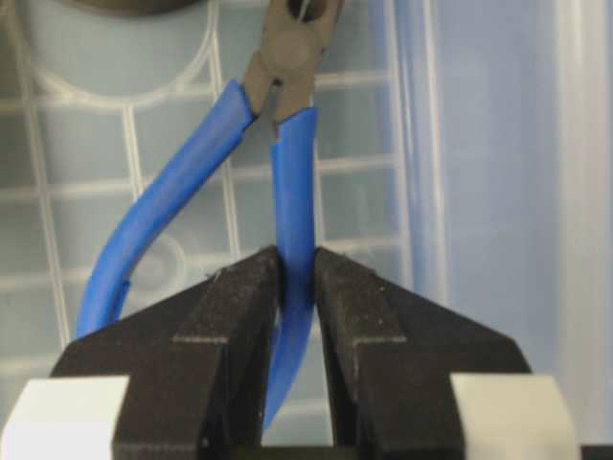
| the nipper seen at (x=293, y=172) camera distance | 5.3 inches |
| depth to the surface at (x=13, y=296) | 6.9 inches |
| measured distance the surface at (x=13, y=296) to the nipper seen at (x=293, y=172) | 3.7 inches |
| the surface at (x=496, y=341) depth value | 3.5 inches |
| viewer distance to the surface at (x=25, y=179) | 6.8 inches |
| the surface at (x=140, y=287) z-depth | 7.1 inches |
